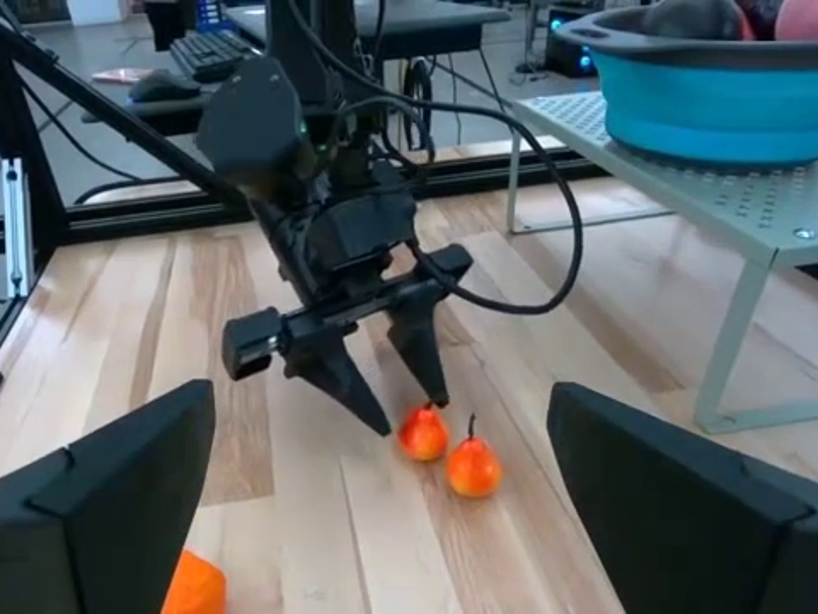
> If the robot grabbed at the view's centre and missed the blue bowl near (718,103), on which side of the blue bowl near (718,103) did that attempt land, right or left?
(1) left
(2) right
(1) left
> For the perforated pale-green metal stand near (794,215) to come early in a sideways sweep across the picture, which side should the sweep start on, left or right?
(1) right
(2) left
(1) right
